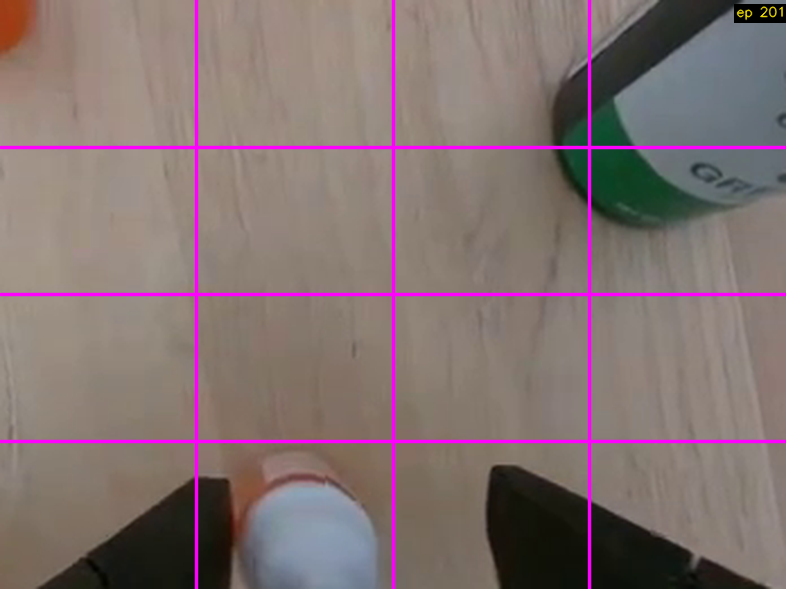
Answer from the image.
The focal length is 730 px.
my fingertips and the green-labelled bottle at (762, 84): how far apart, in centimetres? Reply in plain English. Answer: Distance from the fingertips to the green-labelled bottle at (762, 84): 7.1 cm.
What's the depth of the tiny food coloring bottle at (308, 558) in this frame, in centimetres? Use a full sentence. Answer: The distance from the camera to the tiny food coloring bottle at (308, 558) is 8.6 cm.
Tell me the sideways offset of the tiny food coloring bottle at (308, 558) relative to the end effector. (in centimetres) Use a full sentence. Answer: To be in line with the tiny food coloring bottle at (308, 558), the fingertips should slide 0.9 cm to the left.
